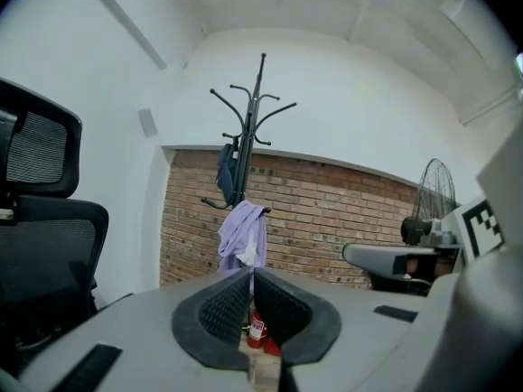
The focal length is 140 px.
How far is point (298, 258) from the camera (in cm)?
88.7
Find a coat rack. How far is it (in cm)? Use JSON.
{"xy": [238, 191], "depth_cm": 53.6}
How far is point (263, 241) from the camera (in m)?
0.517
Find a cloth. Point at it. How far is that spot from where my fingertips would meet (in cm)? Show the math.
Where the fingertips would meet: at (257, 266), depth ≈ 11.0 cm
Cloth: at (242, 231), depth ≈ 43.1 cm
Ahead = object depth - fingertip depth = 43.1 - 11.0 = 32.1 cm
Right of the fingertips ≈ -2.6 cm
Down from the fingertips ≈ 3.7 cm
Straight-line distance = √(ahead² + right² + down²) = √(32.1² + (-2.6)² + 3.7²) = 32.4 cm
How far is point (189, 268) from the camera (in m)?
1.003
